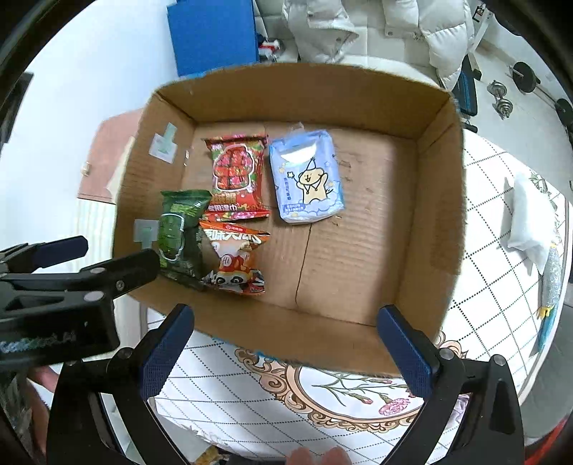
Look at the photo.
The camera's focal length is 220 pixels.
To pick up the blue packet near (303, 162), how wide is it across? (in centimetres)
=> about 7.2 cm
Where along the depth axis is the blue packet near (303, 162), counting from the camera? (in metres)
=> about 0.235 m
